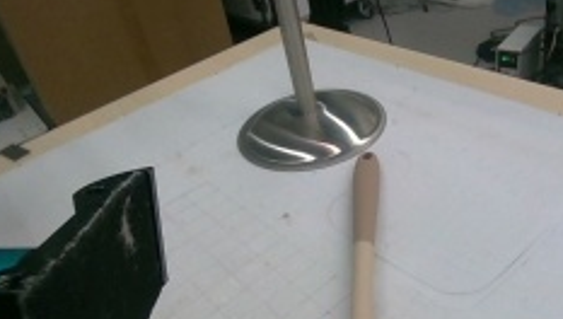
How far back from the lens is the spatula seen at column 366, row 308? Estimated at 31.0 cm.
Depth of the spot at column 25, row 134 from the viewer? It's about 200.1 cm away.
Tell me whether the spot at column 421, row 257 is closer to the camera than the spot at column 496, row 13. yep
